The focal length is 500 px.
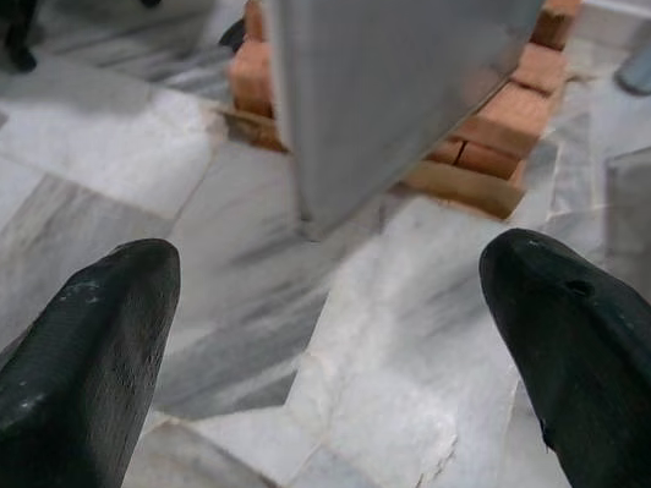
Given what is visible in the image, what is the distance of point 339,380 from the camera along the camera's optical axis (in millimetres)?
761

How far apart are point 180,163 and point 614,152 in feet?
2.685

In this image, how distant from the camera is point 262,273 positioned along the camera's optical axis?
0.845 metres

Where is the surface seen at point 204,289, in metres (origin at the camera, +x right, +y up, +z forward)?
(-0.205, -0.077, 0.835)

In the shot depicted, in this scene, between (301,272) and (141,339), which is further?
(301,272)

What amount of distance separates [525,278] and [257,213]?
2.718 feet

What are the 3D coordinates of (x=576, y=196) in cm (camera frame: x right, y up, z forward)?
(44.5, 8.5, 89.9)

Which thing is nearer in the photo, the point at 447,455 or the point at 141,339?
the point at 141,339

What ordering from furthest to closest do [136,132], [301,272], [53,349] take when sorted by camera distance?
1. [136,132]
2. [301,272]
3. [53,349]

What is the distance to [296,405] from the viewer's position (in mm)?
747

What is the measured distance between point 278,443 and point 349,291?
258mm

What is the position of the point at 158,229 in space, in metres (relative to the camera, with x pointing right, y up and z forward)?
(-0.303, 0.026, 0.886)

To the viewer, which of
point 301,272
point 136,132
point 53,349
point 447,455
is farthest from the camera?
point 136,132

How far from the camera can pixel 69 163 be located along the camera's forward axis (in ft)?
3.158

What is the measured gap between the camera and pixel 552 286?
0.256 feet

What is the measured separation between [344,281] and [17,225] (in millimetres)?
616

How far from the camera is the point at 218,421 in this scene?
740mm

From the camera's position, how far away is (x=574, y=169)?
0.925m

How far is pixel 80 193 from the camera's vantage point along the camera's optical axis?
0.927 metres

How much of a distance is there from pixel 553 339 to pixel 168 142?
3.248 ft

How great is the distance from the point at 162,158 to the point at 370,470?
0.670 meters

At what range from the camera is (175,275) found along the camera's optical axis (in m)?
0.103

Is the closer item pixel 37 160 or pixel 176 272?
pixel 176 272
